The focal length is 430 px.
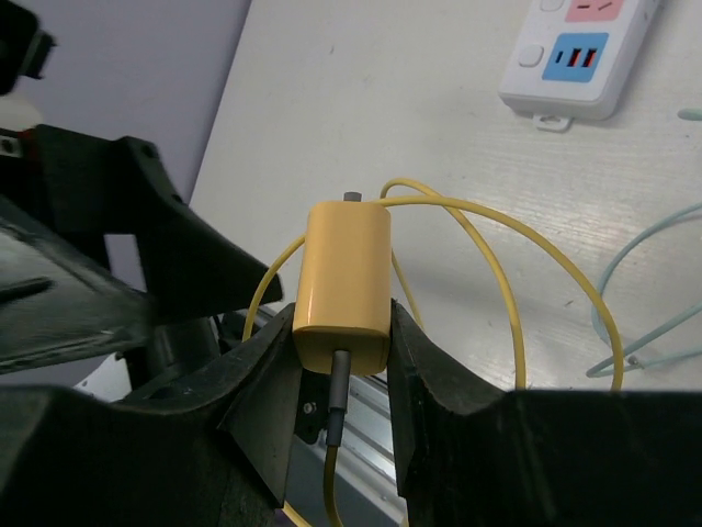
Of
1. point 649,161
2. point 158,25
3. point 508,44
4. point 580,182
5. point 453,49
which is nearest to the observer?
point 649,161

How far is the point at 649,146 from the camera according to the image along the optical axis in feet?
0.923

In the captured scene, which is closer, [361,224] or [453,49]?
[361,224]

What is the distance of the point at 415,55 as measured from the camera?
0.424 meters

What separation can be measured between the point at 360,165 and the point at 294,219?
10.6cm

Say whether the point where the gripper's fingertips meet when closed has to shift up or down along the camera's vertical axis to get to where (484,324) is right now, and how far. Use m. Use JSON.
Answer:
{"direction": "down", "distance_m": 0.030}

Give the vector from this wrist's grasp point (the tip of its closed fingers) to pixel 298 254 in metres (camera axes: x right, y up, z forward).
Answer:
(-0.063, 0.026, 0.333)

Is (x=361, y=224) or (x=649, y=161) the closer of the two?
(x=361, y=224)

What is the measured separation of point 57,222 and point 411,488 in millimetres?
182

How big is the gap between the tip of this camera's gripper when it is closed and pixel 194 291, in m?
0.099

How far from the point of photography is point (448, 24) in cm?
40.5

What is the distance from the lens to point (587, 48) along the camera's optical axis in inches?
11.33

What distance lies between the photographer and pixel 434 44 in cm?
41.1

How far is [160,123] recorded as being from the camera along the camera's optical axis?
610 mm

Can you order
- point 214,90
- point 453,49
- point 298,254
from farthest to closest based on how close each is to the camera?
point 214,90 > point 298,254 > point 453,49

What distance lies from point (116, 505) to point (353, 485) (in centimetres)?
37.8

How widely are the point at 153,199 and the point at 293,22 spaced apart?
45.6 cm

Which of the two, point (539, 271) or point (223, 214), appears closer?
point (539, 271)

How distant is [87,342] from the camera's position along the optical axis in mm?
126

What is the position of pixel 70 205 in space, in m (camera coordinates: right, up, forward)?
(-0.129, 0.025, 0.191)

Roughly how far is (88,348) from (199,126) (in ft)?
1.954

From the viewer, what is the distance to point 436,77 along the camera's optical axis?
1.323ft

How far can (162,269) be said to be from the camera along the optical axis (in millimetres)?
217

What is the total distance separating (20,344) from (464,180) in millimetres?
319

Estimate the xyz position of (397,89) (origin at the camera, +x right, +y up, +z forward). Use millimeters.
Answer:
(38, 173, 432)

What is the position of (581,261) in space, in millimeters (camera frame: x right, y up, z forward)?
(154, 0, 296)

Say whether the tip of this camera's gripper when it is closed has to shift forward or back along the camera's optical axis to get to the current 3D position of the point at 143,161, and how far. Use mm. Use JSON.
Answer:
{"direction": "forward", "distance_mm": 71}
